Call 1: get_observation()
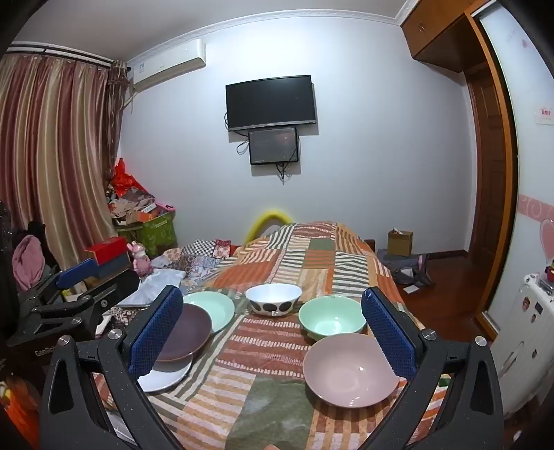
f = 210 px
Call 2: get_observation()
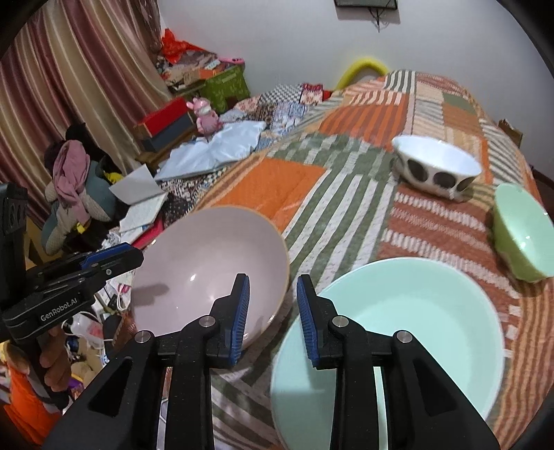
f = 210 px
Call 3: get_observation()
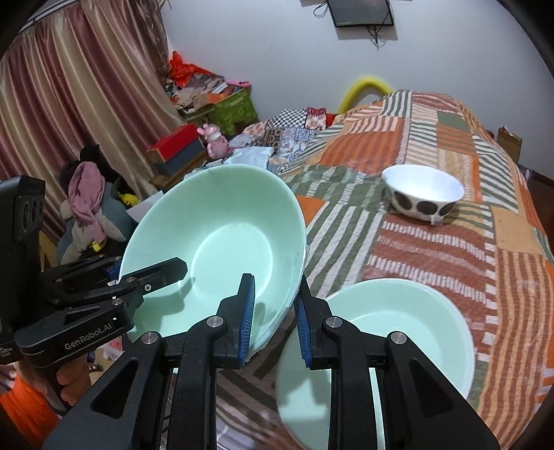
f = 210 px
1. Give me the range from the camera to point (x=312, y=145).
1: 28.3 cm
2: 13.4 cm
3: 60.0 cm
3
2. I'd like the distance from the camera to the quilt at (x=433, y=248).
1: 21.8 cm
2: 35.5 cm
1
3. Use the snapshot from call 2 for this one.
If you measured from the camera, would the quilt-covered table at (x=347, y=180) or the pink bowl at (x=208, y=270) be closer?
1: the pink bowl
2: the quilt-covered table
1
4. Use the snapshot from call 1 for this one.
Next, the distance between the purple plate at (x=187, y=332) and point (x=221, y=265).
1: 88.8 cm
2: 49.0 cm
2
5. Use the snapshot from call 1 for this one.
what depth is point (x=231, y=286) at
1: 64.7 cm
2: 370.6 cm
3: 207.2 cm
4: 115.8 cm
1
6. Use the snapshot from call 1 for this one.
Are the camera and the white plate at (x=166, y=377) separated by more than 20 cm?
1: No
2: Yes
2
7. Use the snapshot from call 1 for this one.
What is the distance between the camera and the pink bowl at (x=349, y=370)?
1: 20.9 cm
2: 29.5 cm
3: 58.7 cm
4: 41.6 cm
2
